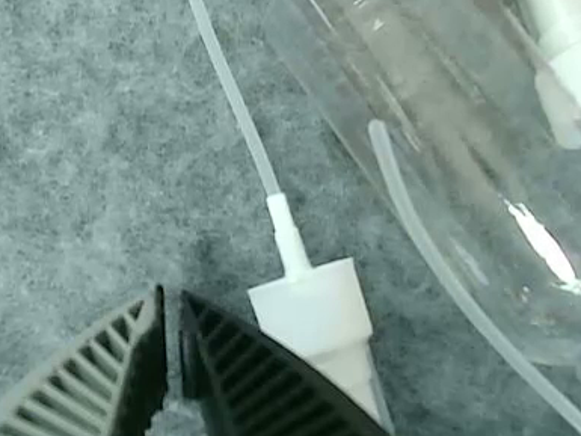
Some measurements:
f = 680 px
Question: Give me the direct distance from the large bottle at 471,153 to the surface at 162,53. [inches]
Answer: 2.8 inches.

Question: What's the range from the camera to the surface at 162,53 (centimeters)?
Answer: 15.4 centimeters.

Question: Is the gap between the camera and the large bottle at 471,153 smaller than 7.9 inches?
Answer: Yes.

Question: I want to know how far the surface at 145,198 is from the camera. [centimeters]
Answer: 14.6 centimeters.

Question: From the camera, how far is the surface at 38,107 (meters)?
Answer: 0.149 meters.

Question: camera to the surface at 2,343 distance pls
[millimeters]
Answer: 137 millimeters.

